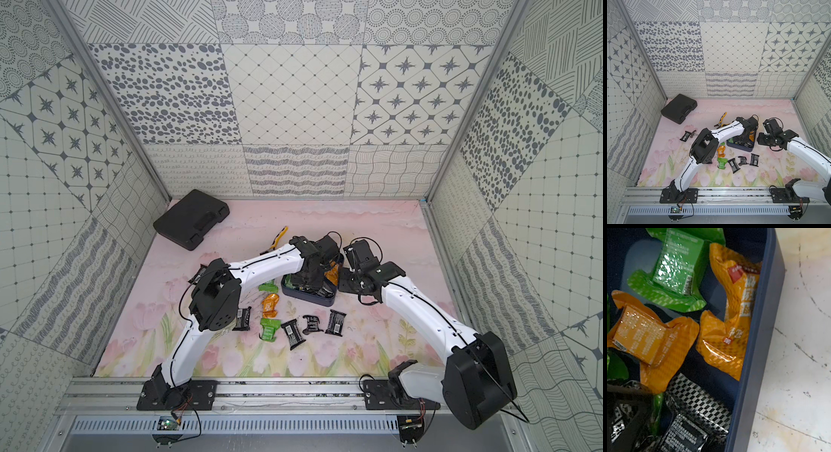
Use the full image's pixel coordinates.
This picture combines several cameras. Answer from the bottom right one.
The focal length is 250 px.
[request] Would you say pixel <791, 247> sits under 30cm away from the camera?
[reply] yes
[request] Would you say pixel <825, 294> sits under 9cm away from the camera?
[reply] no
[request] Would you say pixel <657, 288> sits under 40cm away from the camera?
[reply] yes
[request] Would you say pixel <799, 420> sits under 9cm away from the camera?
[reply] no
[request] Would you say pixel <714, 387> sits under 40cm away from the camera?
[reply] yes
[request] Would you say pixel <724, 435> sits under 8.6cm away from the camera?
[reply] no
